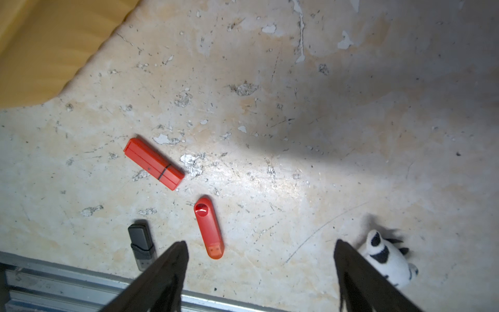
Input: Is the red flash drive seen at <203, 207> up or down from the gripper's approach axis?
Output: down
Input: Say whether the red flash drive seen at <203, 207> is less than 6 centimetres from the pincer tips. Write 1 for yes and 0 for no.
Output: 0
